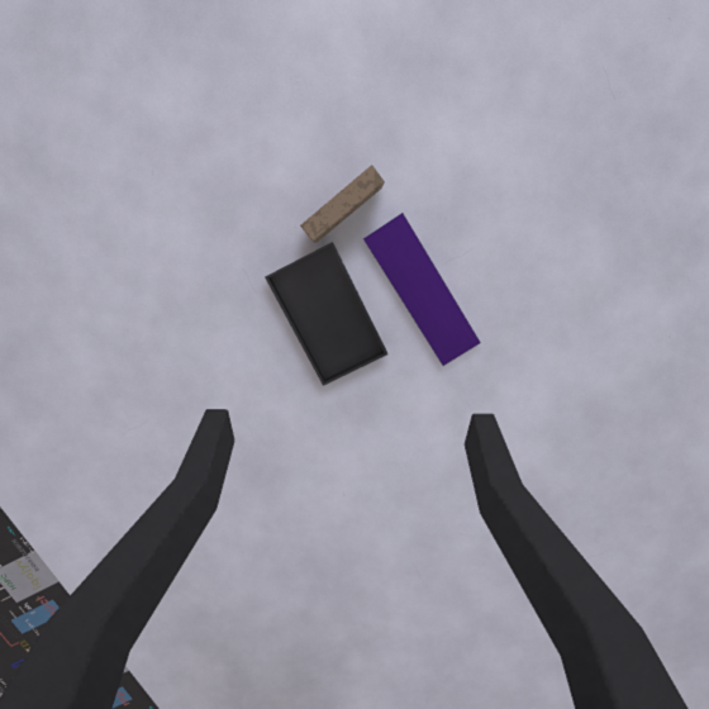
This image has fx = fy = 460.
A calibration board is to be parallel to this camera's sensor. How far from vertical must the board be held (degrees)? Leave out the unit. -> 77
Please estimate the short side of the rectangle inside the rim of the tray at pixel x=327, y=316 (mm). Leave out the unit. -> 47
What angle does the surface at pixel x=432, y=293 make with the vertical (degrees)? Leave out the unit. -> 90
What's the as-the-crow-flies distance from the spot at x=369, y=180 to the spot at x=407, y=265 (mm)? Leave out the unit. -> 65
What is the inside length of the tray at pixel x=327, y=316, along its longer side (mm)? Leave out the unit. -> 82
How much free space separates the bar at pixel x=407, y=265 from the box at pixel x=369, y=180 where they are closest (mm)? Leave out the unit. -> 18
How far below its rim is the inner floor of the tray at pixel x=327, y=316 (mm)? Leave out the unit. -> 9
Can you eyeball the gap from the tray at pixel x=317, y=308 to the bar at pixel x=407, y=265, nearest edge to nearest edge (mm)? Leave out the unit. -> 19
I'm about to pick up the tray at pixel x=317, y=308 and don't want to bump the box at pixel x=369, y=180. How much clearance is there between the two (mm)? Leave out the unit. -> 4
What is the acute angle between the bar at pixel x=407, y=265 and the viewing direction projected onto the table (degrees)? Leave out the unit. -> 32
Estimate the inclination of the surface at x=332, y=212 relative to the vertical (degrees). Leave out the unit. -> 89
